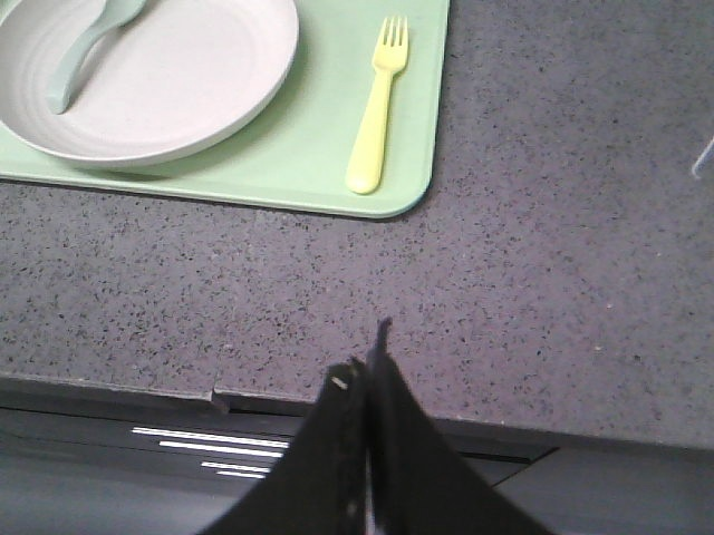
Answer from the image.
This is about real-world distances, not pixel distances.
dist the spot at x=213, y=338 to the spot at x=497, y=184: 20.4 cm
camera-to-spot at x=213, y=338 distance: 32.0 cm
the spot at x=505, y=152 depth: 37.4 cm
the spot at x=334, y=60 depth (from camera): 41.9 cm
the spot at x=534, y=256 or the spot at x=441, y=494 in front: the spot at x=441, y=494
